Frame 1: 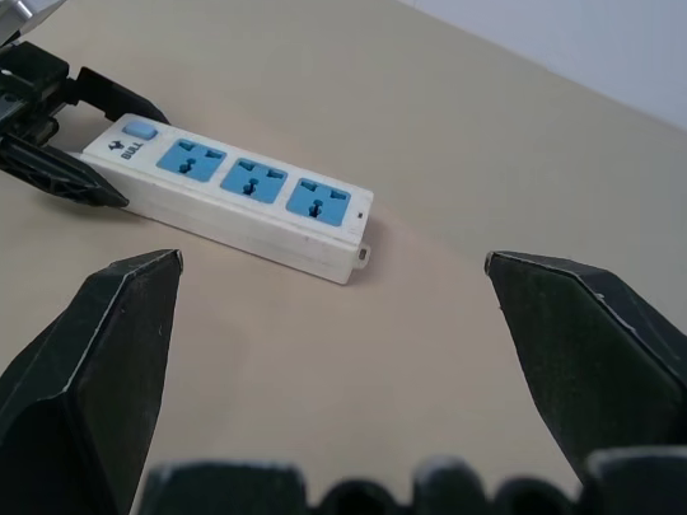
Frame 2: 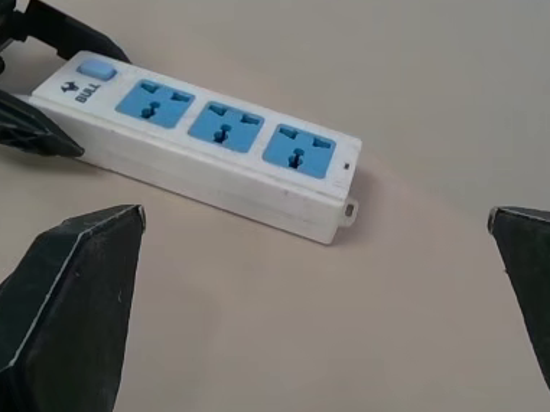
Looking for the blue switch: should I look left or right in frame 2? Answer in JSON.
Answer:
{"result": "left"}
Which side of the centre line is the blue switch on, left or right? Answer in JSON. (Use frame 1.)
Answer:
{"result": "left"}
